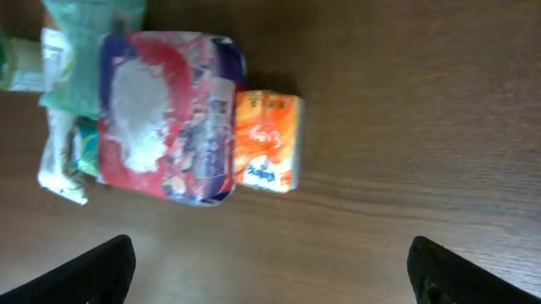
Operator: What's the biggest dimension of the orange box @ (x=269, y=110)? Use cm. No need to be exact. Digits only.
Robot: 8
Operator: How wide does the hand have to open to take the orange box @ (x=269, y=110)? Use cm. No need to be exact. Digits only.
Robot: 5
